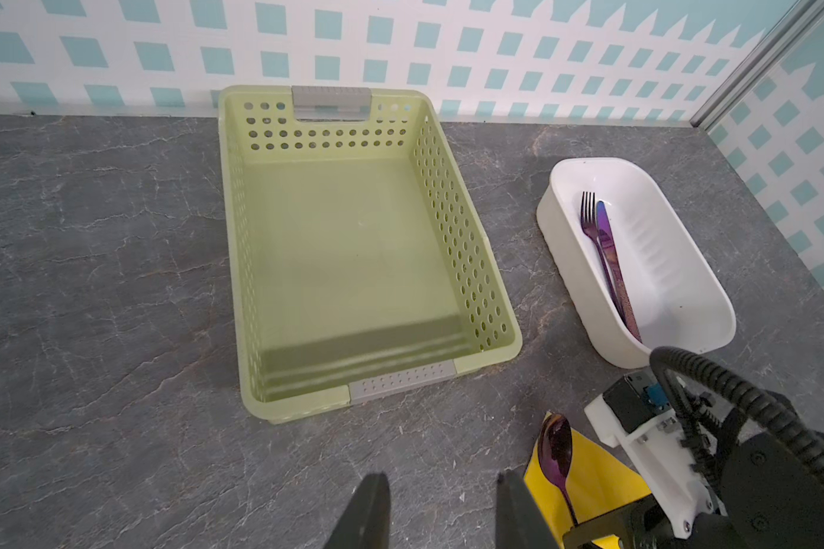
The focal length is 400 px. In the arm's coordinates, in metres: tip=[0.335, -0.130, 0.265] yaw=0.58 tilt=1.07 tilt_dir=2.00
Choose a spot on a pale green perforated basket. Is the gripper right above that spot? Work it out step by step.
Pale green perforated basket: pixel (372, 308)
Going straight down, the gripper lands at: (350, 534)
Error right in the image ≈ 0.001 m
Error up in the image ≈ 0.177 m
Image right, in the arm's axes = (cos(yaw), sin(yaw)) = (cos(0.58), sin(0.58)) = (0.836, 0.548)
Image up, in the arm's axes = (-sin(yaw), cos(yaw)) = (-0.548, 0.836)
Move = error right × image right + error up × image up = 0.001 × (0.836, 0.548) + 0.177 × (-0.548, 0.836) = (-0.096, 0.149) m
New position = tip + move = (0.335, -0.130) + (-0.096, 0.149) = (0.239, 0.019) m
Length of the move = √((-0.096)² + 0.149²) = 0.177 m
Lined up (within 0.02 m)? 0.177 ≥ 0.02, so no
